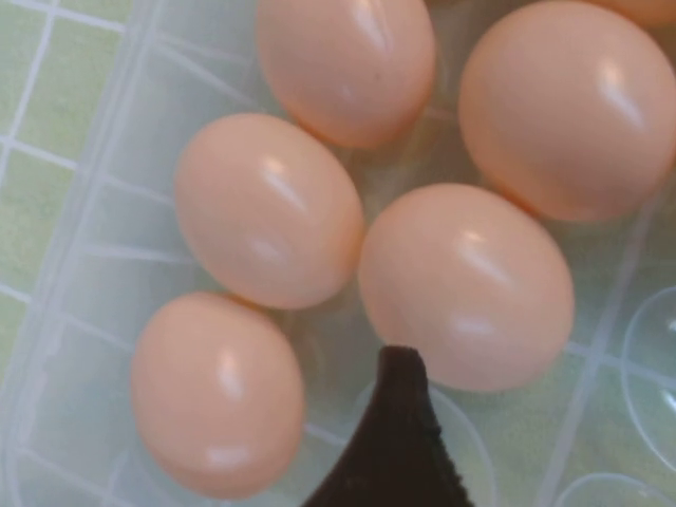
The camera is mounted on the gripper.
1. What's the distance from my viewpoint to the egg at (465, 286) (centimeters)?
12.6 centimeters.
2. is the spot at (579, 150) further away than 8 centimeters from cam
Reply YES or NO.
YES.
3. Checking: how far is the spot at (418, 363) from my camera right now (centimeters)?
10.6 centimeters.
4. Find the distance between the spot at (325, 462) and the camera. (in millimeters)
180 millimeters.
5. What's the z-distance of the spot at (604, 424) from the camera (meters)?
0.157 meters.
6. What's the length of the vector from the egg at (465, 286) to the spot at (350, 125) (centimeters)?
4.7 centimeters.
